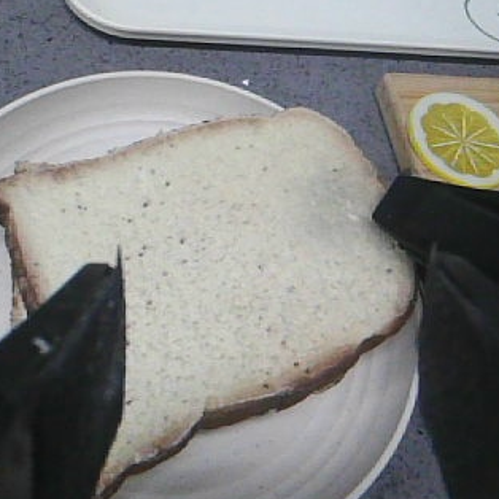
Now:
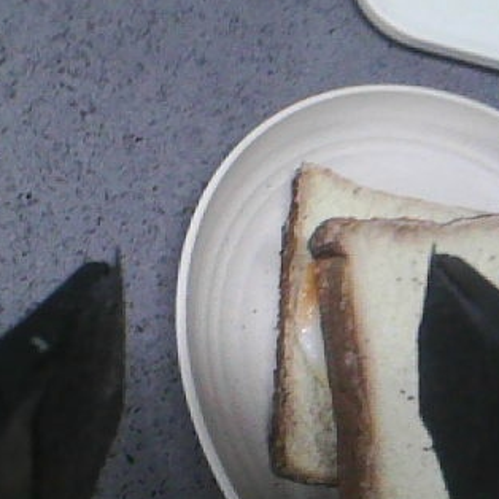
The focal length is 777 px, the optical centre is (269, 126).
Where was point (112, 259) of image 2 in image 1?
out of view
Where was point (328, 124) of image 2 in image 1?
[43, 124]
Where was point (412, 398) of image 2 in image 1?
hidden
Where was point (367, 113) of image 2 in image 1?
[82, 106]
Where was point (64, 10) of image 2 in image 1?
out of view
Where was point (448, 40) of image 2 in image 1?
[160, 26]
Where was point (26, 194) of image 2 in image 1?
out of view
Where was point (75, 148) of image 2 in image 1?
out of view
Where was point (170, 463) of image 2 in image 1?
out of view
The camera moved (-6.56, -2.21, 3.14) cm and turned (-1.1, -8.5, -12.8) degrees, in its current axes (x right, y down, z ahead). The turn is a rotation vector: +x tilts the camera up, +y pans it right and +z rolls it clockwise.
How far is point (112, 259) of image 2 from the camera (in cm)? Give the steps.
Same point in image 1: out of view, so can't triangulate
Depth ≈ 26.8 cm
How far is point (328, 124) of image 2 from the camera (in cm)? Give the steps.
Same point in image 1: (43, 124)
Lens distortion: small
Without the rotation = (43, 124) rotated by (1.1, 8.5, 12.8) degrees = (170, 74)
Parallax in x = 170 - 328 = -158 px
Pixels from centre = 170 - 269 = -99 px
Depth = (focal length · move right - pixels from centre · move ahead) / parallax = (777 · (-6.56) - (-99) · 3.14) / (-158) = (-5097.12 - (-310.86)) / (-158) = -4786.26 / (-158) = 30.3 cm
